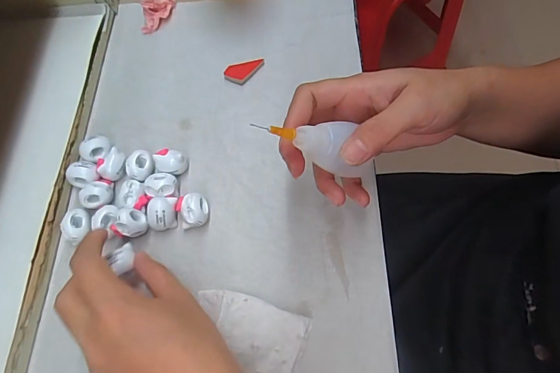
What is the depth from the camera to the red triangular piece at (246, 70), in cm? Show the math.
Edges: (223, 73), (263, 64)
True size across the view ≈ 3.8 cm
Apparent size = √((263 − 223)² + (73 − 64)²) = 41 px
Focal length ≈ 380 px
Depth = focal length × true size ÷ apparent size = 380 × 3.8 ÷ 41 = 35.2 cm
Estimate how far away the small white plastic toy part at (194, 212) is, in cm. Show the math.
Edges: (194, 192), (194, 228)
True size across the view ≈ 2.8 cm
Apparent size = 228 − 192 = 36 px
Depth = focal length × true size ÷ apparent size = 380 × 2.8 ÷ 36 = 29.6 cm
